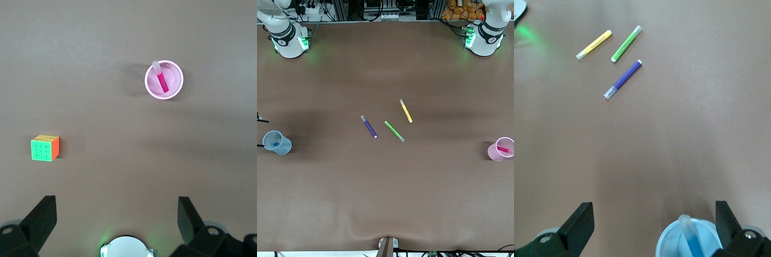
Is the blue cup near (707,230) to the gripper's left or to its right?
right
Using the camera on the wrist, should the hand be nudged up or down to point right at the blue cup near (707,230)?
down
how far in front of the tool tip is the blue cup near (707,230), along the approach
0.09 m
